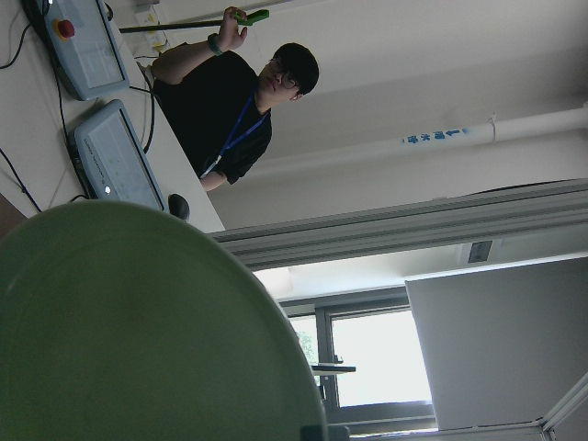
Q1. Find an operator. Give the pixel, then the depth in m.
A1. (x=234, y=102), 1.66 meters

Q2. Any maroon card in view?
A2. No.

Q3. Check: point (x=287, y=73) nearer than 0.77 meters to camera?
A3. No.

